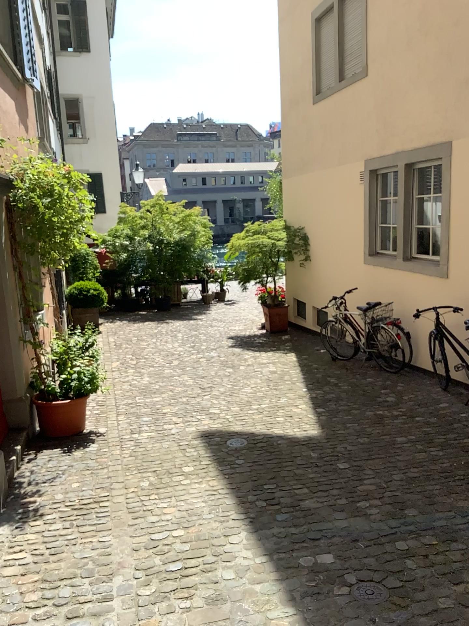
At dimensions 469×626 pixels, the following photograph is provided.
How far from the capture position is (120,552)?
3.05 meters

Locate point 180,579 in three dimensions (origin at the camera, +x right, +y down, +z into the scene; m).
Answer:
(-0.29, 1.43, 2.78)

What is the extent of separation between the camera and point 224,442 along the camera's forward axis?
4566 mm

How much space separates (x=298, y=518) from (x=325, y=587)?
0.68 meters

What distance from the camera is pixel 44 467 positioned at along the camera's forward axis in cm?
421

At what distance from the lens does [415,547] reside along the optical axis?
9.71ft

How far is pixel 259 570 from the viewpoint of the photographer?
283 centimetres

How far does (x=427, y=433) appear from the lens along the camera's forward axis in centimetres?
464

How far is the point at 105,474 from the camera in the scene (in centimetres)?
403

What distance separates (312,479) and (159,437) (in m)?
1.50

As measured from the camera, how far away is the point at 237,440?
15.2ft

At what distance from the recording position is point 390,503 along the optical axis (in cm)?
348

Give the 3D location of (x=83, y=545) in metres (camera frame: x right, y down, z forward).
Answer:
(-0.92, 1.40, 3.13)

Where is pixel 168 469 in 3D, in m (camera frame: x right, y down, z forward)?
(-0.52, 1.23, 4.07)
